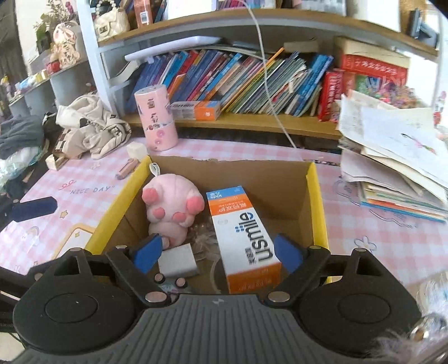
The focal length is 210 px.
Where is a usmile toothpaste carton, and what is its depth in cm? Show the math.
Position in the image: (244, 238)
Opposite edges: (218, 245), (268, 233)
Span in pixels = √((268 − 218)² + (245 − 233)²) = 51 px
Actual span ≈ 5.4 cm
Distance from the camera = focal length × actual span / span in pixels = 210 × 5.4 / 51 = 22.2 cm
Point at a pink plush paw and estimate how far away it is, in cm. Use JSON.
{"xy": [171, 210], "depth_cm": 27.4}
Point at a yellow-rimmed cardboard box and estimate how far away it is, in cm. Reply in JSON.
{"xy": [316, 196], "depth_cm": 21.5}
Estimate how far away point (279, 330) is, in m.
0.04
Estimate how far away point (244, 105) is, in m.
0.55
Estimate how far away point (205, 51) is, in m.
0.48
